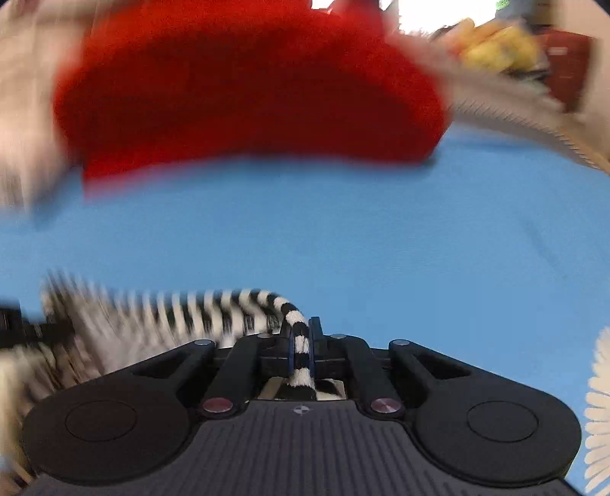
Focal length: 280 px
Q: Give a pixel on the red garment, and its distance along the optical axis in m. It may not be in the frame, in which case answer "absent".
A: (248, 88), 0.290 m
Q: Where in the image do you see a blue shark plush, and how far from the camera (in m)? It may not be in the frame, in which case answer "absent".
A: absent
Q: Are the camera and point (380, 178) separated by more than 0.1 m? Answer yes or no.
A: yes
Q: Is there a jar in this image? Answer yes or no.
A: no
